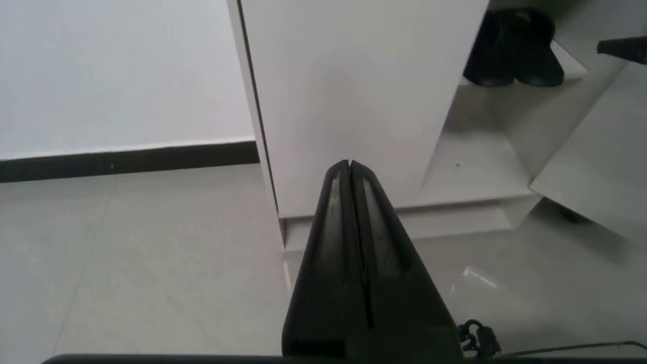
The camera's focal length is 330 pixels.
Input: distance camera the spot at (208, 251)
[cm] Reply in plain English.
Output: The distance from the camera to the spot at (208, 251) is 58.4 cm.
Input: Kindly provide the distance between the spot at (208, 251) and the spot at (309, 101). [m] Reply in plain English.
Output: Straight-line distance, the spot at (208, 251) to the spot at (309, 101): 0.369 m.
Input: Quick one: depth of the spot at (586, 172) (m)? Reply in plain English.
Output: The spot at (586, 172) lies at roughly 0.442 m from the camera.
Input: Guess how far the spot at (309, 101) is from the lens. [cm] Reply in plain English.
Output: Along the camera's viewing axis, the spot at (309, 101) is 33.7 cm out.
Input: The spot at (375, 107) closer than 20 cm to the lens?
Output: no
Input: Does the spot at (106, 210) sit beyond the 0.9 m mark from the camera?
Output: no
